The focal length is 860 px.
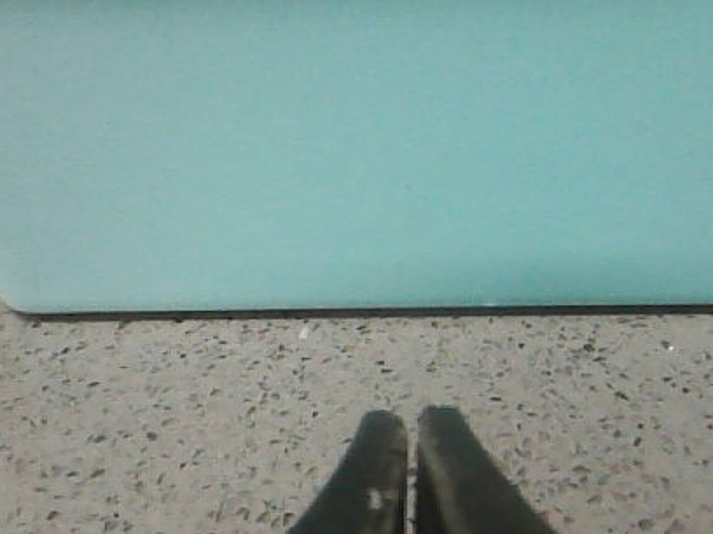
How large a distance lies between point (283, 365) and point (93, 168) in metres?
0.063

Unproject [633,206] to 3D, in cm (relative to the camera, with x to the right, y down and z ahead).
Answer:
(6.3, -1.4, 19.2)

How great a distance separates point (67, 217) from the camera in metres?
0.208

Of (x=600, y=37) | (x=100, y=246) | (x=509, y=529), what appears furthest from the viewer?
(x=100, y=246)

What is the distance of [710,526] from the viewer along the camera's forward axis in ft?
0.536

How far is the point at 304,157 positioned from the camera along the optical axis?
0.191 m

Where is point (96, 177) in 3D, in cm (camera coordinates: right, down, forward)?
(-5.8, -2.0, 19.9)

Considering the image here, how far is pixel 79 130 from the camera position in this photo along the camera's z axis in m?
0.192

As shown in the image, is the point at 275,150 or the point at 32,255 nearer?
the point at 275,150

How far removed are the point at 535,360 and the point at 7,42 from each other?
13.4cm

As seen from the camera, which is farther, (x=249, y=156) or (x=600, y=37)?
(x=249, y=156)

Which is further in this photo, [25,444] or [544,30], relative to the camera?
[25,444]

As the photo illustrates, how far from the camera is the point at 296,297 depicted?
22.0cm

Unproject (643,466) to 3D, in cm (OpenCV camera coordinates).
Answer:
(6.0, 4.2, 17.7)

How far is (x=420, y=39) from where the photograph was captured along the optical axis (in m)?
0.171

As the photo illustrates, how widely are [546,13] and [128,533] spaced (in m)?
0.131

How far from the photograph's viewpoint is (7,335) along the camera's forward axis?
9.08 inches

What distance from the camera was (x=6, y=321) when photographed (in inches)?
9.27

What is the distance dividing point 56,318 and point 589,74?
0.495 ft

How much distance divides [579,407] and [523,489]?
0.088ft

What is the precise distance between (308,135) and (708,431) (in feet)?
0.352

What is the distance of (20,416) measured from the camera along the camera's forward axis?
0.674ft

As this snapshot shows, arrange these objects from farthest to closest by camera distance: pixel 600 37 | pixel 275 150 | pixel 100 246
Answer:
pixel 100 246, pixel 275 150, pixel 600 37
